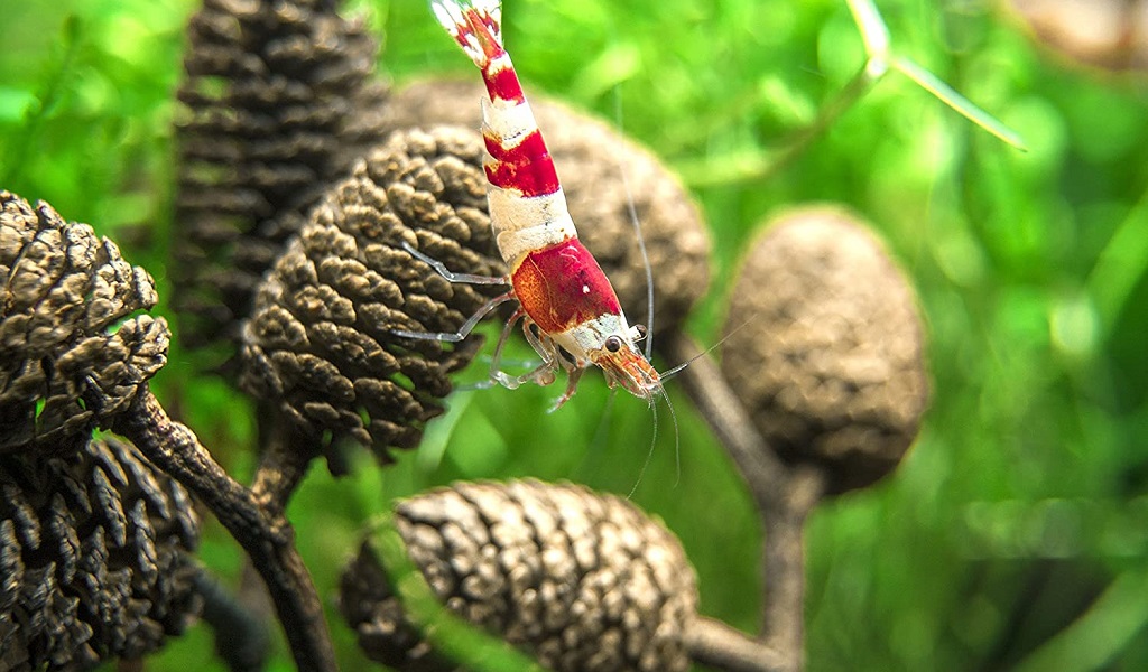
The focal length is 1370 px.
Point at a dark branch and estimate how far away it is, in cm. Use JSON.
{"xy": [768, 495], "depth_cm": 8.4}
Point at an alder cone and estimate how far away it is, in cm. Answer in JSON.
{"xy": [376, 294], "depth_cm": 5.8}
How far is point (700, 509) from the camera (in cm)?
11.0
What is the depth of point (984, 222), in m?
0.11
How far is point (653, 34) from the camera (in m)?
0.10
